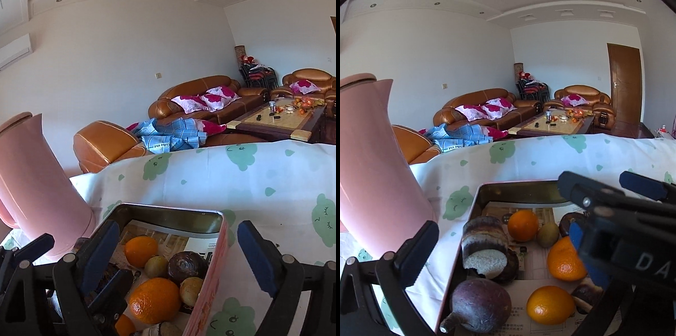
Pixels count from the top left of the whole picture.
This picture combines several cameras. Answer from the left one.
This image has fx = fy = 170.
The distance from the camera to the tabletop near (303, 184) is 0.170 m.
Of pixel (145, 56) and pixel (259, 293), the one in front from the camera's view is pixel (259, 293).
The distance between the lens and pixel (220, 35) is 3.033 m.
The depth of pixel (133, 125) is 1.976 m.
Along the camera's viewing axis, pixel (203, 49) is 2.899 m out.
Compared with pixel (134, 319), pixel (228, 147) is farther from the lens by 0.117 m.
Measured in 3D, the distance from pixel (133, 125) to the tabletop near (303, 184) is 1.964 m.
The estimated distance from pixel (220, 35) to pixel (134, 319) is 4.524 m.
